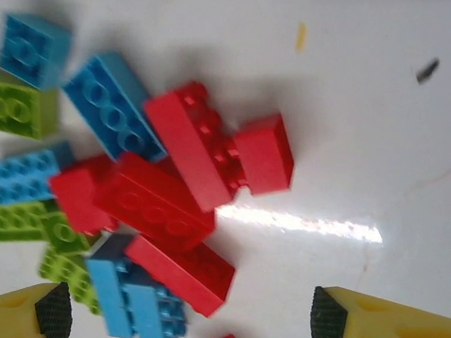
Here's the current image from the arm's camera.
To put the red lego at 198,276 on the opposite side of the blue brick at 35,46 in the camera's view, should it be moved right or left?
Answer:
left
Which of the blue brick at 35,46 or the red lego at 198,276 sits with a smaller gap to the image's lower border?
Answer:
the red lego
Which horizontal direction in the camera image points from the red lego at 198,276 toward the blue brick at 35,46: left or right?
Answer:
left
